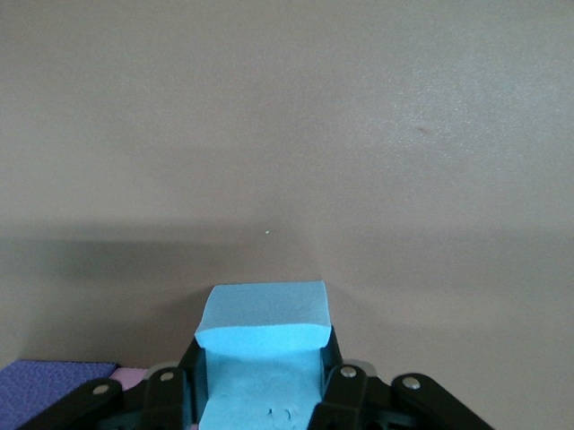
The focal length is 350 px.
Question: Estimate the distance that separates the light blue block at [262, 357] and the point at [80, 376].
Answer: 5.0 in

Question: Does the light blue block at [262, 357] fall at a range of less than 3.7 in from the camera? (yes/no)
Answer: No

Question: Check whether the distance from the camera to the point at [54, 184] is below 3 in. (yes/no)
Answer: No

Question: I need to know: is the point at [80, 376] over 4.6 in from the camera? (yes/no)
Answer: Yes

